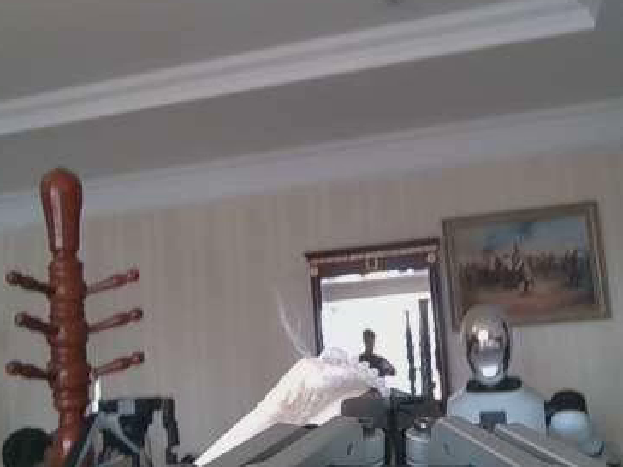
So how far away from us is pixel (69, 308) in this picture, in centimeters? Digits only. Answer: 147
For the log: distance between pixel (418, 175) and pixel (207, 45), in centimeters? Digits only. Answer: 141
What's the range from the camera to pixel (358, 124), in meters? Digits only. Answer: 3.54
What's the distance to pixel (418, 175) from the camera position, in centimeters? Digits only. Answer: 369
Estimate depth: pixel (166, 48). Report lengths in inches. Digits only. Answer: 112
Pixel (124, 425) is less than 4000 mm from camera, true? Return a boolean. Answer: true
